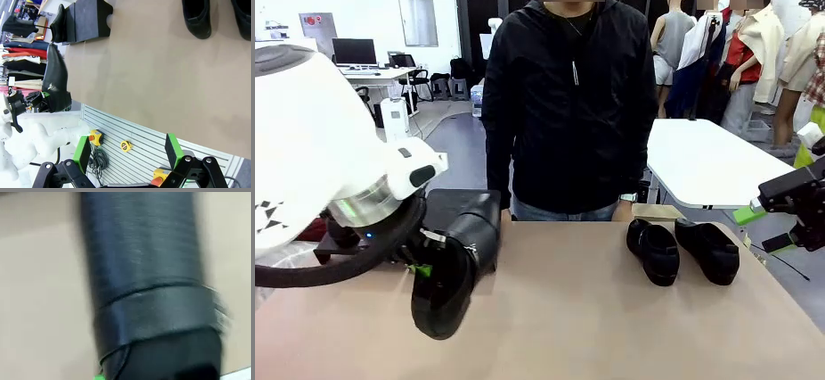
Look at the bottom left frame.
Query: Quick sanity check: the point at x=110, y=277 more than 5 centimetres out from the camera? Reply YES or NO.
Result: YES
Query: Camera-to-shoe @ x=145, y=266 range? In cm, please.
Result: about 12.1 centimetres
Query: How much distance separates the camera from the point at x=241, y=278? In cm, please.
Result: about 40.2 centimetres
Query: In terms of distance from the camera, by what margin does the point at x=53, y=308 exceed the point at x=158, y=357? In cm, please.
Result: about 26.3 centimetres
